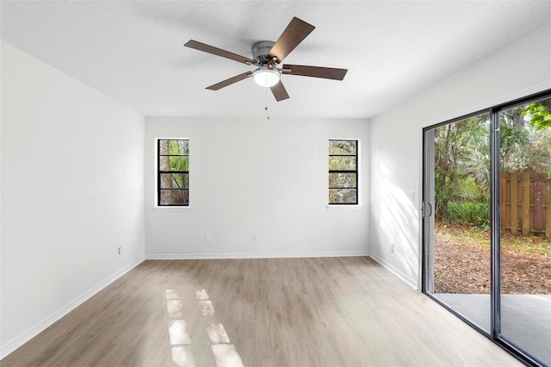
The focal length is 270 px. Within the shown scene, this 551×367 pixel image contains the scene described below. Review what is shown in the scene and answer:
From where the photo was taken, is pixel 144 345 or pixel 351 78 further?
pixel 351 78

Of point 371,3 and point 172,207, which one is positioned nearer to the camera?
point 371,3

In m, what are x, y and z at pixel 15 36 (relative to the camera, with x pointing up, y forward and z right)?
(1.13, 2.11, -2.01)

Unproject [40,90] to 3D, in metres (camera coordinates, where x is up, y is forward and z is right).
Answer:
(0.86, 2.54, -2.18)

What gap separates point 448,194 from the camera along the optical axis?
9.91ft

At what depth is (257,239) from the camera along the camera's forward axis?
4816 millimetres

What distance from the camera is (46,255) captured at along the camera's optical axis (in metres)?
2.59

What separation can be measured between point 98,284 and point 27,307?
1.02 metres

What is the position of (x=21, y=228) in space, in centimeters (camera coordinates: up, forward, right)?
(-39, 234, -217)

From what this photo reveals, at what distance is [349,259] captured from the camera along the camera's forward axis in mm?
4668

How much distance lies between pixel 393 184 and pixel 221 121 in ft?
9.86

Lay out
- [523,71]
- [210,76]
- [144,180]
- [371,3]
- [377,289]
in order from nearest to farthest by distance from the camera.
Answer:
[371,3] → [523,71] → [210,76] → [377,289] → [144,180]

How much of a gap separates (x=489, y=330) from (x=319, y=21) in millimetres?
2950

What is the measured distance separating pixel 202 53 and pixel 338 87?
1.62 meters

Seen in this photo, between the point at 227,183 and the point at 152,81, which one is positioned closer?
the point at 152,81

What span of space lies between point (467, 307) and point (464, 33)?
8.44 ft

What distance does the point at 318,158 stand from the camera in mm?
4891

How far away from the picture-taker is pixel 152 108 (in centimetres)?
421

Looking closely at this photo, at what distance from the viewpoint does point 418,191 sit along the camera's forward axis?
133 inches

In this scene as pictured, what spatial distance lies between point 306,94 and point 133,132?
109 inches

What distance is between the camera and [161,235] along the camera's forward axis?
186 inches

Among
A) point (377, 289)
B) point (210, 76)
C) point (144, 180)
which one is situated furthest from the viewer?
point (144, 180)

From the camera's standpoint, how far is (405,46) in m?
2.25
